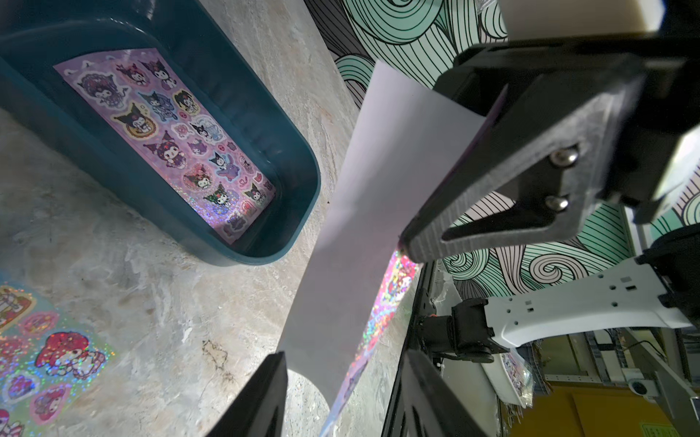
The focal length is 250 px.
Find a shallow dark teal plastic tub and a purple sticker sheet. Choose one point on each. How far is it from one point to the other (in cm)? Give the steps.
Shallow dark teal plastic tub: at (91, 20), depth ≈ 20.6 cm
Purple sticker sheet: at (129, 85), depth ≈ 21.9 cm
Offset in the image plane ≈ 4.9 cm
Depth offset = 21.9 - 20.6 = 1.3 cm
Total distance = √(offset in the image plane² + depth offset²) = √(4.9² + 1.3²) = 5.1 cm
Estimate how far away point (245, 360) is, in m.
0.233
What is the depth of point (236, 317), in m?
0.237
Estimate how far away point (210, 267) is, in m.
0.232
